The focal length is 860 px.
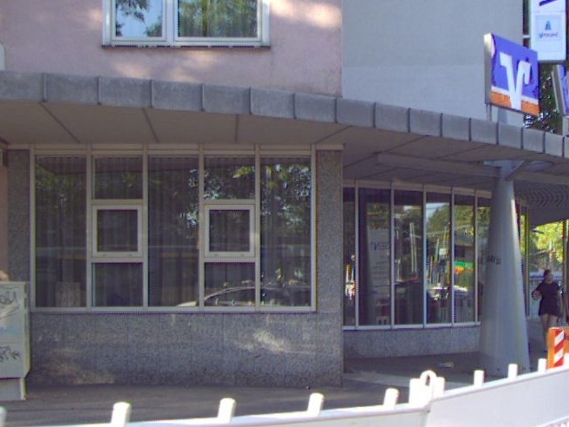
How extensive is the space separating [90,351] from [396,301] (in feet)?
21.5

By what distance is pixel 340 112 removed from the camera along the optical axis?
9.80m

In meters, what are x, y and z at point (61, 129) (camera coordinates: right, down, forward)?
(-2.69, -0.97, 10.36)

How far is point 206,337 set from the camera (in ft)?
36.2

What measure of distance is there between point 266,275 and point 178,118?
2.54 metres

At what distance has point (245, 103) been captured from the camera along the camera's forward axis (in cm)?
924

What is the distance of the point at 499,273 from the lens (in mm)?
13297

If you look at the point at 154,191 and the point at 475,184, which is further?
the point at 475,184

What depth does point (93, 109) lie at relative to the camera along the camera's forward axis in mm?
9198

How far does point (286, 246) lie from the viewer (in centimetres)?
1132

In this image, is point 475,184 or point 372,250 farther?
point 475,184

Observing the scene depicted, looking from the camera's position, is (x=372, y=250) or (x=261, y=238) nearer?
(x=261, y=238)

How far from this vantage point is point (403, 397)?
10140 millimetres

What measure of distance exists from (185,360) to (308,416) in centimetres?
276

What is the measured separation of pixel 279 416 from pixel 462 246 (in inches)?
356

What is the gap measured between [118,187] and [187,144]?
107 centimetres

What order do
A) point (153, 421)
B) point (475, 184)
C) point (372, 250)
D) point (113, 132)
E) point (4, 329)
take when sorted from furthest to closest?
point (475, 184) → point (372, 250) → point (113, 132) → point (4, 329) → point (153, 421)

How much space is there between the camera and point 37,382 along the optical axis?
34.8ft

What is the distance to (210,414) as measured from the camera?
28.2ft

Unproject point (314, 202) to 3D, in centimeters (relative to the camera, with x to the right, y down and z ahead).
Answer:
(38, -13, 1123)

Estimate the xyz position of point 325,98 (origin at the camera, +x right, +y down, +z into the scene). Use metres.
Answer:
(0.45, -1.22, 9.72)

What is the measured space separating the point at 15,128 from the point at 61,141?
863 mm

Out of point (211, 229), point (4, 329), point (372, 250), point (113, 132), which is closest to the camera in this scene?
point (4, 329)
